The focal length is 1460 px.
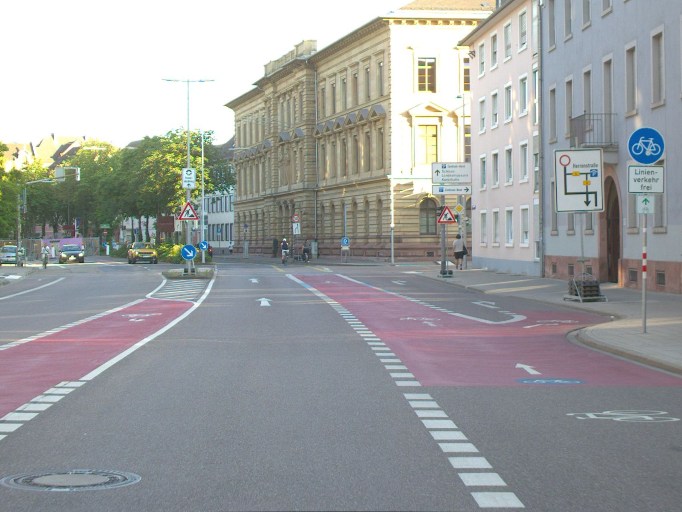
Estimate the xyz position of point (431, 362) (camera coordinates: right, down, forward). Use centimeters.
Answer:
(113, 132, 1834)

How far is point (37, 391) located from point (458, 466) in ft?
20.3

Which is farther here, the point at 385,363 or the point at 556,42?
the point at 556,42

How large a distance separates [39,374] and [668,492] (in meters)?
9.40

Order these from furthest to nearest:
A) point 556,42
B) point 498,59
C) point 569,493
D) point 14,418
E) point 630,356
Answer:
point 498,59 → point 556,42 → point 630,356 → point 14,418 → point 569,493

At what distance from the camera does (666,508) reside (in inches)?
328

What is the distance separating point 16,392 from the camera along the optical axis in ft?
47.9

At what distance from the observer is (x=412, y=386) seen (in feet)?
49.9

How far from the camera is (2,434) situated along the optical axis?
36.9 ft

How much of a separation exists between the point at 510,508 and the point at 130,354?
11.4m

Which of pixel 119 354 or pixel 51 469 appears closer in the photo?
pixel 51 469

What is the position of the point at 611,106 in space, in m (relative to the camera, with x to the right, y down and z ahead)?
(8.65, -4.76, 46.82)

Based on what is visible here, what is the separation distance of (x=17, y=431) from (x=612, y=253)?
37.2 m

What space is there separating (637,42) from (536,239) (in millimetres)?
17950

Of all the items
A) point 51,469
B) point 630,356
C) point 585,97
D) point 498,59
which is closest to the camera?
point 51,469

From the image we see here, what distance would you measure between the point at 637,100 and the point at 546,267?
15.5m

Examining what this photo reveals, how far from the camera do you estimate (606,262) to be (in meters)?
47.7

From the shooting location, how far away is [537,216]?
60599 mm

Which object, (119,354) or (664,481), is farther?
(119,354)

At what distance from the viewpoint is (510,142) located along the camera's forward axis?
65.7 metres

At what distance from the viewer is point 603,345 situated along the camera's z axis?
21545mm

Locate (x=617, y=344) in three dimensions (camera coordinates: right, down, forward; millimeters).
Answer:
(3948, 1260, 20880)

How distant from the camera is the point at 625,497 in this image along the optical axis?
8690 millimetres
